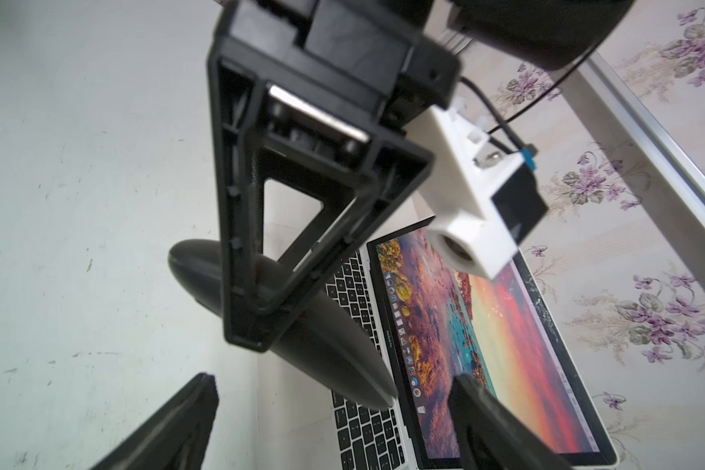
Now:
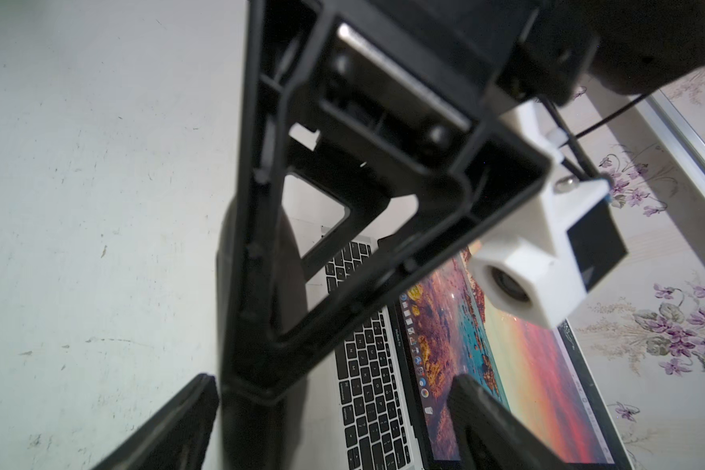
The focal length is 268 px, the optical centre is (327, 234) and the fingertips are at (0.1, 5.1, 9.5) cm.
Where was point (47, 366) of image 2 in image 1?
[32, 383]
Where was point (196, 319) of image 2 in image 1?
[185, 329]
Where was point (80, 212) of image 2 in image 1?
[65, 226]
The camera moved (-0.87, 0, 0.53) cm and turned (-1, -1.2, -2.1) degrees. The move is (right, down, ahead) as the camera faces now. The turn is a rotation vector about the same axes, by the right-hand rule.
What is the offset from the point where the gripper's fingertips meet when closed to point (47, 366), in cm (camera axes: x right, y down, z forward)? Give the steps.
Match in image 1: (32, 383)
Lens distortion: small
Without the rotation = (32, 383) rotated by (1, 1.2, 2.1) degrees = (42, 363)
Parallax in x = 42 - 47 = -5 px, too small to triangulate
Depth ≈ 18.1 cm
Right of the camera ≈ -19.0 cm
Down from the camera ≈ 8.3 cm
Offset = (right, down, depth) - fingertips = (-19.0, 8.3, 18.1) - (0.1, 5.1, 9.5) = (-19.1, 3.2, 8.6) cm
Between the fingers? no
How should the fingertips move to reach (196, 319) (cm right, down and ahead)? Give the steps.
Match in image 1: (185, 329)
Lens distortion: small
Without the rotation = (185, 329) rotated by (1, 1.2, 2.1) degrees = (190, 318)
Parallax in x = 190 - 196 = -6 px, too small to triangulate
Depth ≈ 24.8 cm
Right of the camera ≈ -12.2 cm
Down from the camera ≈ 7.3 cm
Offset = (right, down, depth) - fingertips = (-12.2, 7.3, 24.8) - (0.1, 5.1, 9.5) = (-12.3, 2.2, 15.3) cm
Between the fingers? no
